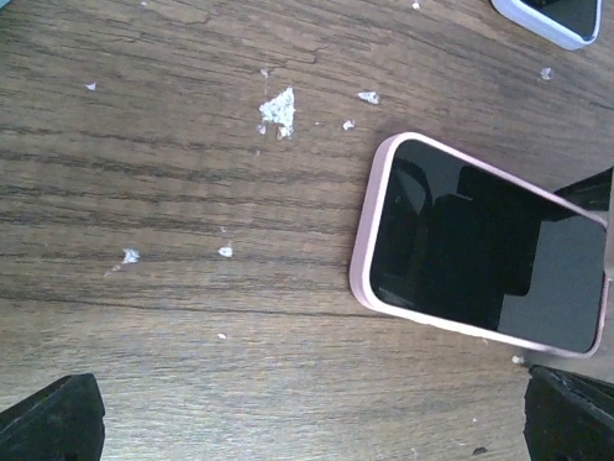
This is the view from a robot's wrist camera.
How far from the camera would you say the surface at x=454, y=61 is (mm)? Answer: 229 mm
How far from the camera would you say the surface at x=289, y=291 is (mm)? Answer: 187 mm
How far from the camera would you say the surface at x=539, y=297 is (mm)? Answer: 232 mm
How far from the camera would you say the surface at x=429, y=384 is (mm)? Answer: 214 mm
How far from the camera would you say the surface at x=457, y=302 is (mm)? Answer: 209 mm
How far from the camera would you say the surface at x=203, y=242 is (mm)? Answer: 173 mm
